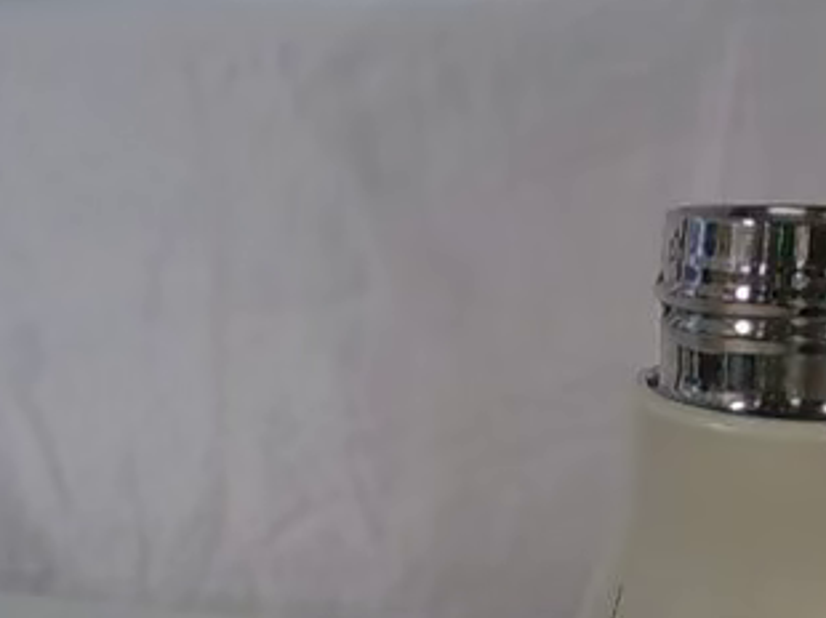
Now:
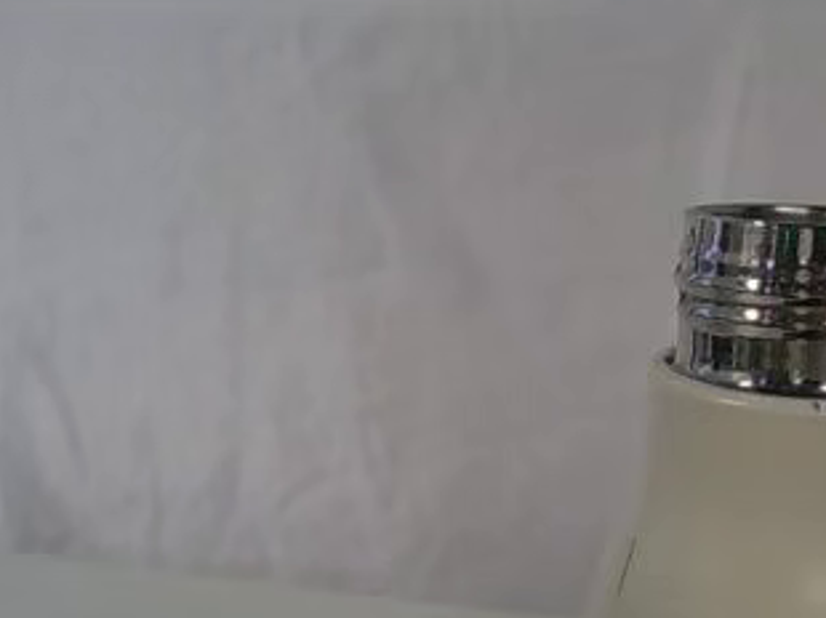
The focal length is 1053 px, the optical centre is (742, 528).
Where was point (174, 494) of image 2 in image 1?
[159, 527]
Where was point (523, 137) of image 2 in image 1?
[508, 154]
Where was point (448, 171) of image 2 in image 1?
[432, 191]
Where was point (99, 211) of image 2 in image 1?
[77, 240]
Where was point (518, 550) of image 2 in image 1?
[512, 579]
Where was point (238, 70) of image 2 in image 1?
[215, 92]
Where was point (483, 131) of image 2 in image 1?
[467, 149]
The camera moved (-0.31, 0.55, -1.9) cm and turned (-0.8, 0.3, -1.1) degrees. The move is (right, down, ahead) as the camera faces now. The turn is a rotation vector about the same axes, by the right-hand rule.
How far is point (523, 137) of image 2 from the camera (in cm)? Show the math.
Same point in image 1: (508, 154)
Lens distortion: small
Without the rotation = (508, 154) rotated by (0.8, -0.3, 1.1) degrees = (508, 132)
Parallax in x = 508 - 523 = -15 px
Pixels from centre = 508 - 742 = -234 px
Depth = (focal length * move right - pixels from centre * move ahead) / parallax = (1053 * (-0.31) - (-234) * (-1.9)) / (-15) = (-326.43 - 444.6) / (-15) = -771.03 / (-15) = 51.4 cm
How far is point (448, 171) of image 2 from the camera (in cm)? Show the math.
Same point in image 1: (432, 191)
Lens distortion: small
Without the rotation = (432, 191) rotated by (0.8, -0.3, 1.1) degrees = (431, 168)
Parallax in x = 431 - 448 = -17 px
Pixels from centre = 431 - 742 = -311 px
Depth = (focal length * move right - pixels from centre * move ahead) / parallax = (1053 * (-0.31) - (-311) * (-1.9)) / (-17) = (-326.43 - 590.9) / (-17) = -917.33 / (-17) = 54.0 cm
